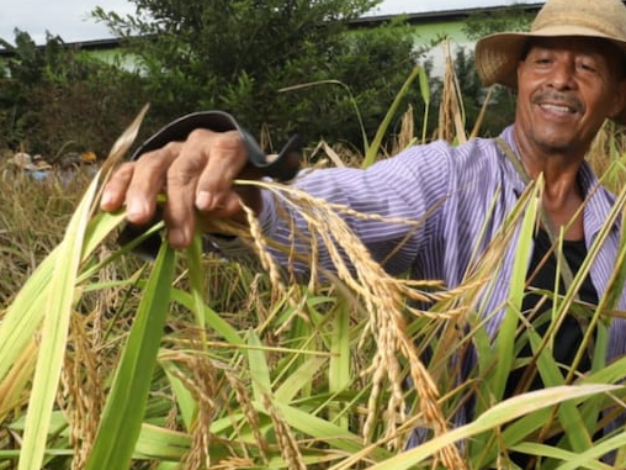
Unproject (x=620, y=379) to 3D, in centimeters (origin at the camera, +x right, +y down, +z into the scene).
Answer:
(35, 17, 93)

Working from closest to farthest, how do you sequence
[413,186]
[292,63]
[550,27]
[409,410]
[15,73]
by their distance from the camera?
[409,410] → [413,186] → [550,27] → [292,63] → [15,73]

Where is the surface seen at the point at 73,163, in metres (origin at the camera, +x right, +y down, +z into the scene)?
(-1.57, -0.48, 5.80)

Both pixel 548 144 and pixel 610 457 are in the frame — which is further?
pixel 548 144

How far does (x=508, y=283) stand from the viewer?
108cm

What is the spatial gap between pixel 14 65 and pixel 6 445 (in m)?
22.0

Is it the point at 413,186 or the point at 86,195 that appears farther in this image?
the point at 413,186

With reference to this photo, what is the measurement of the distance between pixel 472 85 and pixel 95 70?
7.46 meters

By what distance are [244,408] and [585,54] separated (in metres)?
1.40

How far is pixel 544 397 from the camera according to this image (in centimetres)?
56

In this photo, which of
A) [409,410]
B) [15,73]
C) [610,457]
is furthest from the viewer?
[15,73]

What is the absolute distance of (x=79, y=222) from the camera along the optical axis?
61cm

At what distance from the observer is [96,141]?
35.3ft

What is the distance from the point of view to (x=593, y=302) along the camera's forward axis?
1.53 meters

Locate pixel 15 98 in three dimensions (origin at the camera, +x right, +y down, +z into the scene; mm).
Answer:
(-6797, -3194, 20263)

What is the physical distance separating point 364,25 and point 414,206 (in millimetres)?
11823

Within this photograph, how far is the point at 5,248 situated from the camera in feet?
9.52

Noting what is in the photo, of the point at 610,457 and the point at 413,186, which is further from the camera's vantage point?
the point at 413,186

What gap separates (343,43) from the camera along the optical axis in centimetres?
1033

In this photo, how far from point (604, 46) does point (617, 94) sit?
17 cm

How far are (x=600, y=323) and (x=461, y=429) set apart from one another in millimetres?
565

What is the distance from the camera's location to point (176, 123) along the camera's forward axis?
2.55ft

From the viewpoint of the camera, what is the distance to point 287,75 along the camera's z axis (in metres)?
9.51
